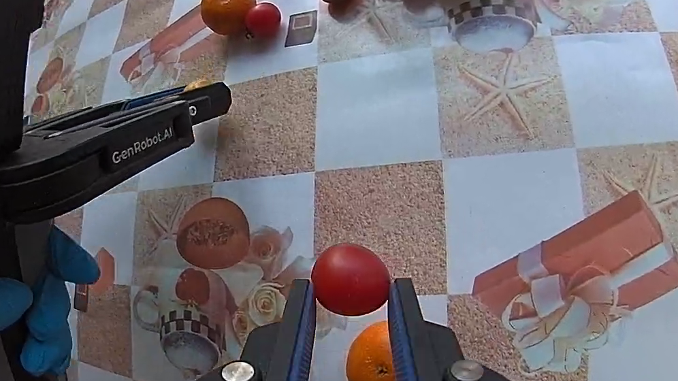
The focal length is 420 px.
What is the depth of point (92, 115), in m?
0.189
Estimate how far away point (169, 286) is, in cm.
23.4
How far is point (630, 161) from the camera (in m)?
0.167
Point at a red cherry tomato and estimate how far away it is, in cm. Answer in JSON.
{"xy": [350, 277], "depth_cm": 11.5}
